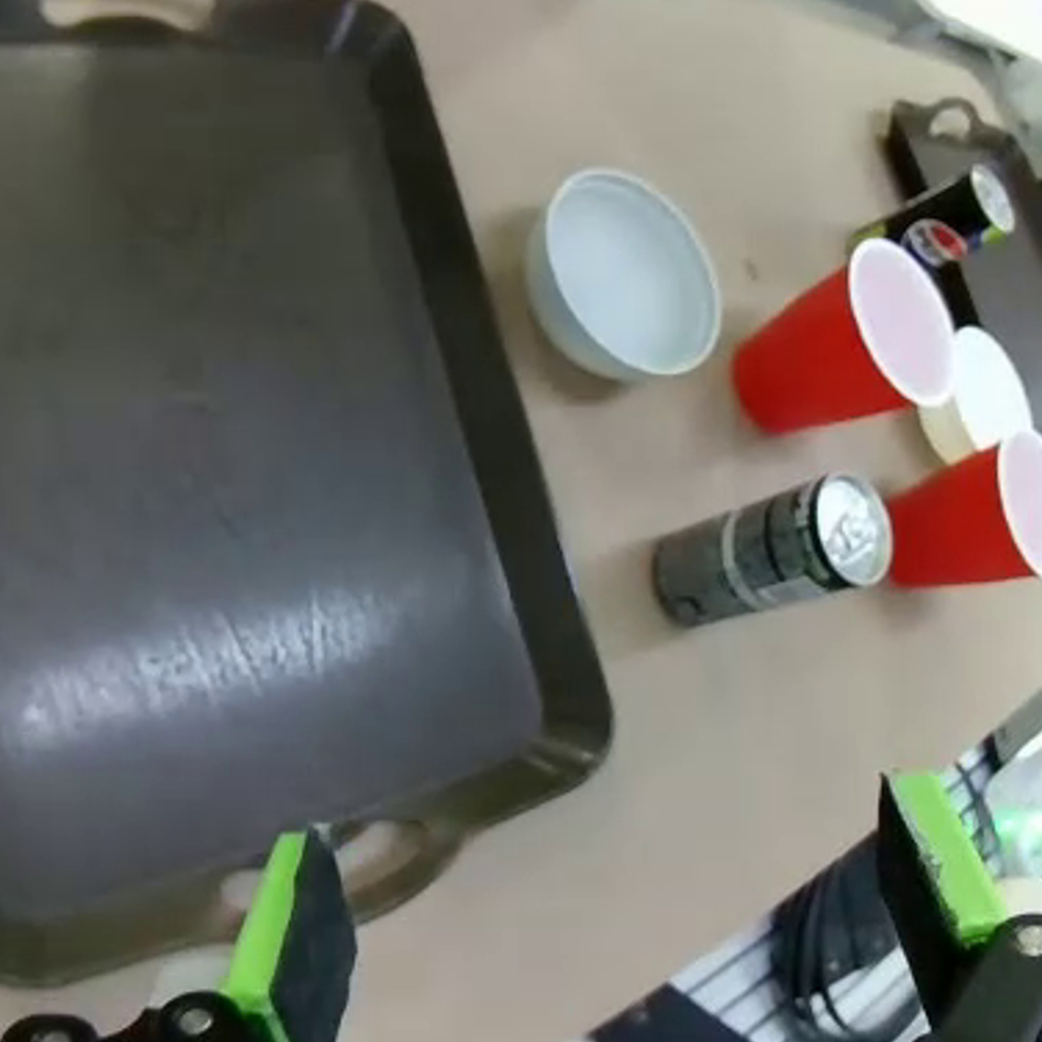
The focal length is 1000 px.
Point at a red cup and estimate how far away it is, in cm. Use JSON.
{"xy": [860, 345], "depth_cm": 55.1}
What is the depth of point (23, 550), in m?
0.328
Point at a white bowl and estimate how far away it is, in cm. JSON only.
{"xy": [622, 281], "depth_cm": 56.4}
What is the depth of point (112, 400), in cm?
36.6
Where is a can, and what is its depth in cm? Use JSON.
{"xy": [805, 544], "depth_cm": 46.6}
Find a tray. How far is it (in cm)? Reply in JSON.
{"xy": [209, 558], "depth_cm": 38.4}
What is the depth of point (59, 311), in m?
0.357
